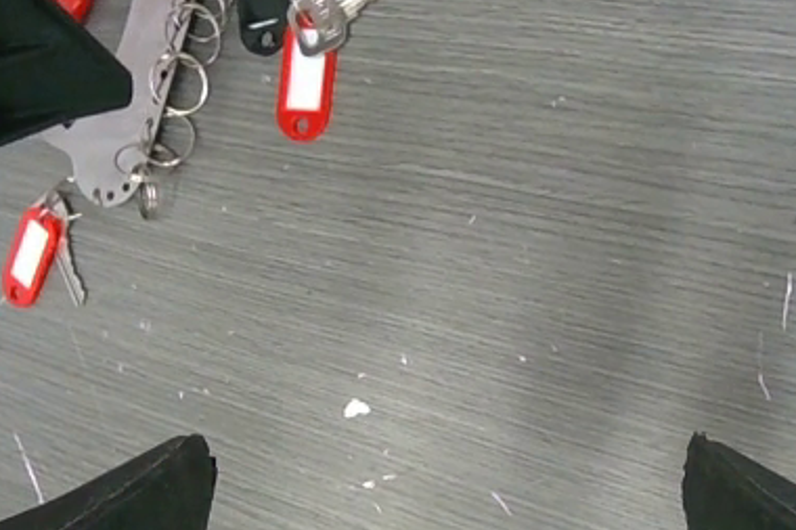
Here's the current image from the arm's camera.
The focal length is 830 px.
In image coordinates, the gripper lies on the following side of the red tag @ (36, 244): right.
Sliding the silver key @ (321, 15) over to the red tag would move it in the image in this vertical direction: down.
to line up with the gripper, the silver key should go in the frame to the right.
